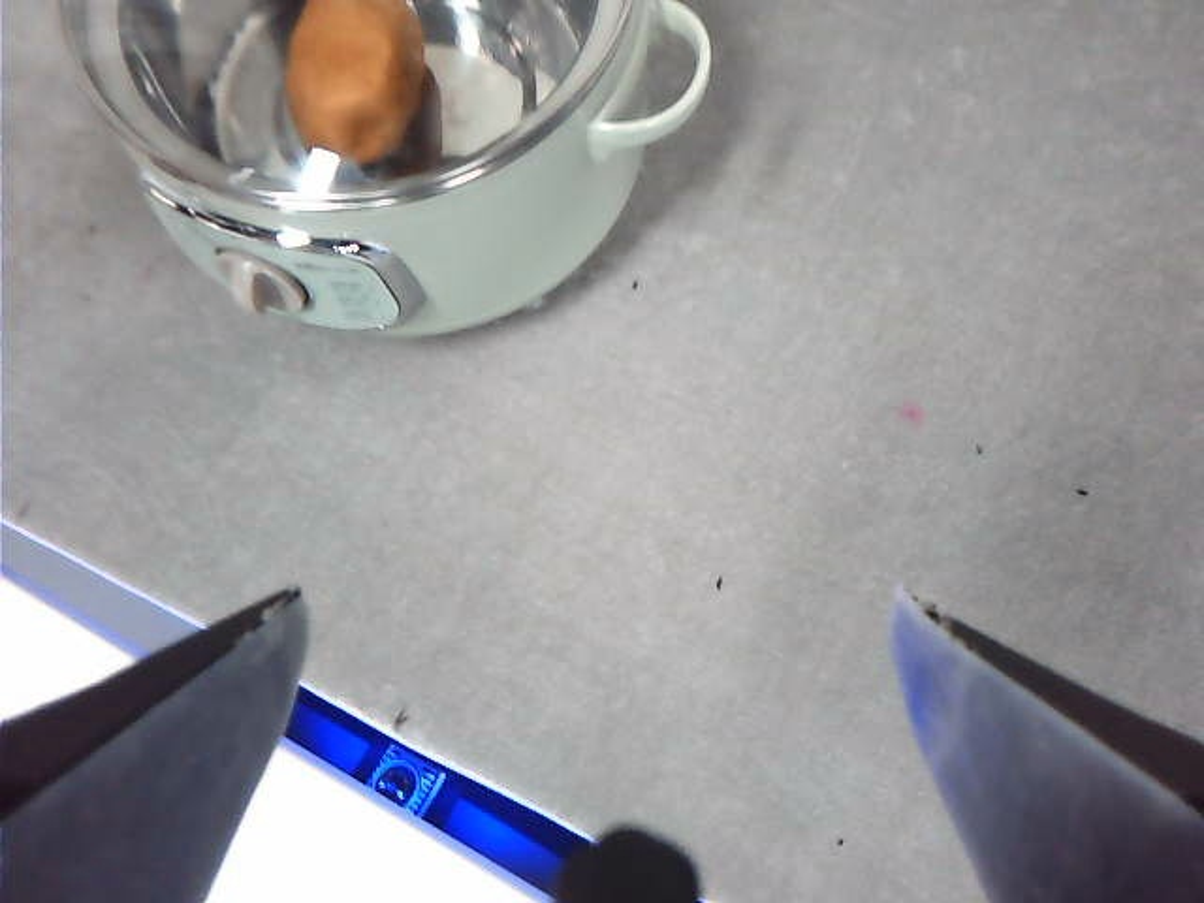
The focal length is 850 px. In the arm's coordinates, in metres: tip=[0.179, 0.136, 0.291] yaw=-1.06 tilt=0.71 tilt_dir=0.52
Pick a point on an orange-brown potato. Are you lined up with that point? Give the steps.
Orange-brown potato: pixel (358, 66)
Spot straight below the gripper: (615, 700)
Error right in the image ≈ -0.114 m
Error up in the image ≈ 0.259 m
Image right, in the arm's axes = (cos(yaw), sin(yaw)) = (cos(-1.06), sin(-1.06)) = (0.489, -0.872)
Image up, in the arm's axes = (-sin(yaw), cos(yaw)) = (0.872, 0.489)
Move = error right × image right + error up × image up = -0.114 × (0.489, -0.872) + 0.259 × (0.872, 0.489) = (0.170, 0.226) m
New position = tip + move = (0.179, 0.136) + (0.170, 0.226) = (0.349, 0.362) m
Distance to move = √(0.170² + 0.226²) = 0.283 m
Lined up (within 0.02 m)? 0.283 ≥ 0.02, so no
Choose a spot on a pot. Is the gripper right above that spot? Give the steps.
Pot: pixel (448, 236)
Spot straight below the gripper: (615, 700)
Error right in the image ≈ -0.071 m
Error up in the image ≈ 0.178 m
Image right, in the arm's axes = (cos(yaw), sin(yaw)) = (cos(-1.06), sin(-1.06)) = (0.489, -0.872)
Image up, in the arm's axes = (-sin(yaw), cos(yaw)) = (0.872, 0.489)
Move = error right × image right + error up × image up = -0.071 × (0.489, -0.872) + 0.178 × (0.872, 0.489) = (0.120, 0.149) m
New position = tip + move = (0.179, 0.136) + (0.120, 0.149) = (0.299, 0.285) m
Distance to move = √(0.120² + 0.149²) = 0.191 m
Lined up (within 0.02 m)? 0.191 ≥ 0.02, so no
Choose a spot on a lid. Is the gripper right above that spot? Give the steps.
Lid: pixel (185, 74)
Spot straight below the gripper: (615, 700)
Error right in the image ≈ -0.203 m
Error up in the image ≈ 0.276 m
Image right, in the arm's axes = (cos(yaw), sin(yaw)) = (cos(-1.06), sin(-1.06)) = (0.489, -0.872)
Image up, in the arm's axes = (-sin(yaw), cos(yaw)) = (0.872, 0.489)
Move = error right × image right + error up × image up = -0.203 × (0.489, -0.872) + 0.276 × (0.872, 0.489) = (0.141, 0.312) m
New position = tip + move = (0.179, 0.136) + (0.141, 0.312) = (0.320, 0.448) m
Distance to move = √(0.141² + 0.312²) = 0.342 m
Lined up (within 0.02 m)? 0.342 ≥ 0.02, so no
